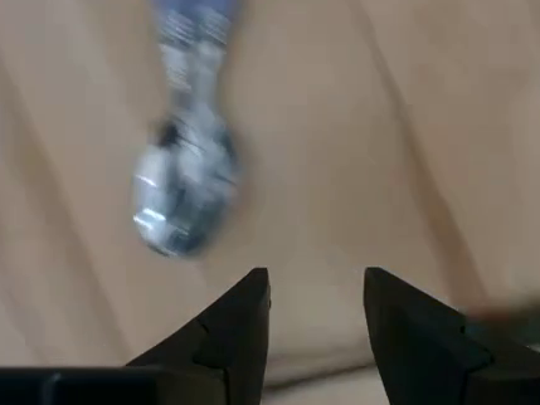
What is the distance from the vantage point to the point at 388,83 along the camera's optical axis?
0.135 m

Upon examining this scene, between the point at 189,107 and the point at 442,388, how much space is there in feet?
0.395

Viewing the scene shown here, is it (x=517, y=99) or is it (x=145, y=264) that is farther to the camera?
(x=145, y=264)

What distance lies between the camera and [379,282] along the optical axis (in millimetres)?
95

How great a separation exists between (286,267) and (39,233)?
0.105m

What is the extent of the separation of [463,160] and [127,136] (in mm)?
122

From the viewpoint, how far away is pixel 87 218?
16.7 centimetres

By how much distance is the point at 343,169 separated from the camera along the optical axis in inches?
5.57

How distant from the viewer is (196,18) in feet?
0.456

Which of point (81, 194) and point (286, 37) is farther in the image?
point (81, 194)

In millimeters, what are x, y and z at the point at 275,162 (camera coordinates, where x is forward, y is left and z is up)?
(147, -2, 14)

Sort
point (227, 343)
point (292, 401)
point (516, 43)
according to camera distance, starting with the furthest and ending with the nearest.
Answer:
point (292, 401) > point (516, 43) > point (227, 343)

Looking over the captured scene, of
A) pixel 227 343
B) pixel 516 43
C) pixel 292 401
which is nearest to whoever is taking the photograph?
pixel 227 343

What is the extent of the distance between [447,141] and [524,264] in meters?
0.049

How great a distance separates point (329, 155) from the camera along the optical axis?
142mm

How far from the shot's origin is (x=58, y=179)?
168 mm

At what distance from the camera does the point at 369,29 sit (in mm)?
134

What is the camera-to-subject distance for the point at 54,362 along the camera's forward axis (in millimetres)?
179

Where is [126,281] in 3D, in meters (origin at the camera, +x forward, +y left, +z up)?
(0.166, 0.058, -0.032)

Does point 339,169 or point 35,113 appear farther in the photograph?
point 35,113

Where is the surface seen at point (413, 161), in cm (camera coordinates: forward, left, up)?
(13.6, -4.9, 1.4)

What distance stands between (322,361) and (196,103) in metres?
0.106
